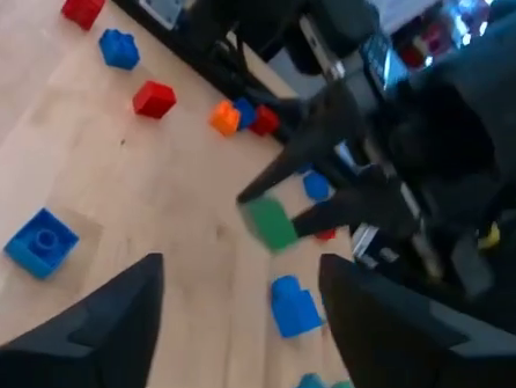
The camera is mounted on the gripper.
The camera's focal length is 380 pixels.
1. With columns numbered from the left edge, is the column shift that would bring the smooth blue plastic block near (41, 246) to the centre negative or positive?
A. negative
B. positive
B
2. Which of the image's two halves, left or right, should you print if you want the smooth blue plastic block near (41, 246) out of the print?
A. left
B. right
B
3. To crop the green block near (268, 225) out of the photo while keeping the small blue cube near (243, 105), which edge should you trim from: top or bottom?
A. top
B. bottom
B
